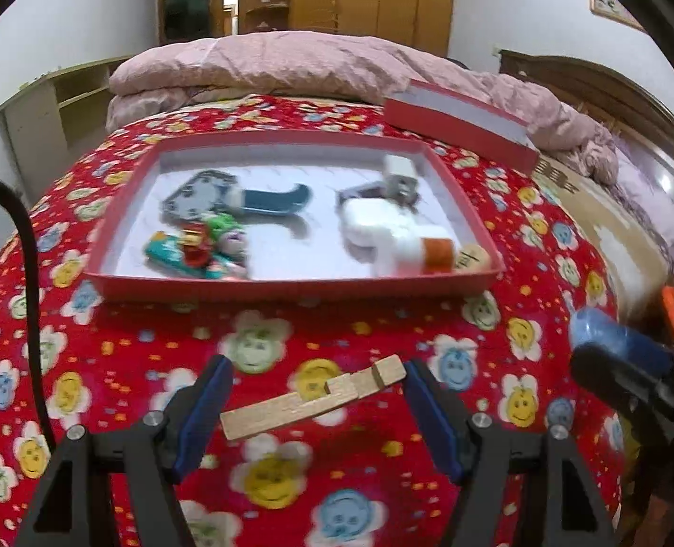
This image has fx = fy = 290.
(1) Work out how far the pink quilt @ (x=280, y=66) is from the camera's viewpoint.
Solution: 24.0 inches
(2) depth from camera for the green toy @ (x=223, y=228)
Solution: 7.2 inches
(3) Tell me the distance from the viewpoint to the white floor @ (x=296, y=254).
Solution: 7.9 inches
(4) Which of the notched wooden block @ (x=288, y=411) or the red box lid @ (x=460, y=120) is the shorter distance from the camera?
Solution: the notched wooden block
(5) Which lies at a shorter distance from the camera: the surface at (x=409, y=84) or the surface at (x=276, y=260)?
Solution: the surface at (x=276, y=260)
